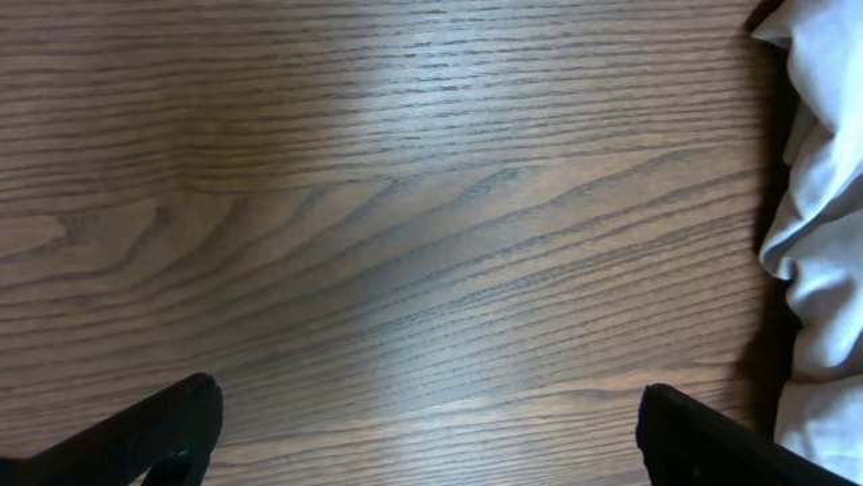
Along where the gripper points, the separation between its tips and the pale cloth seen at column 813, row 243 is 13 cm.
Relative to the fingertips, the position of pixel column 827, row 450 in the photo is lower.
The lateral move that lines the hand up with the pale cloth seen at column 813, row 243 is 19 cm to the right.
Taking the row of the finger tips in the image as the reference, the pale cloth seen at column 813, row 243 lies above it.
